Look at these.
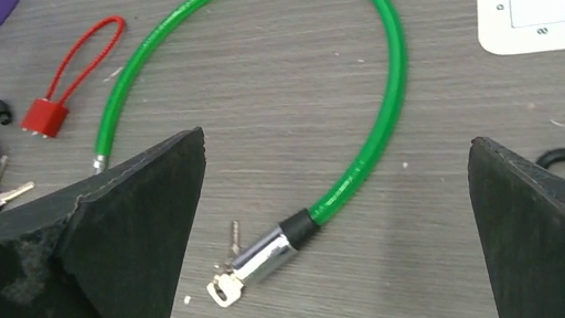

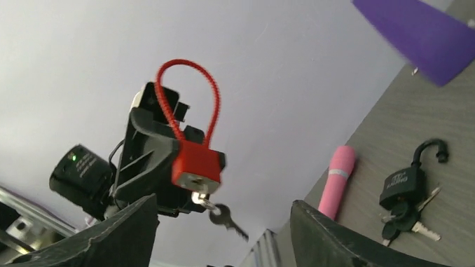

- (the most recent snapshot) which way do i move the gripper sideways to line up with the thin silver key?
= right
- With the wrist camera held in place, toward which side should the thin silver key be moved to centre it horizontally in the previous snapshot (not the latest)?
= right
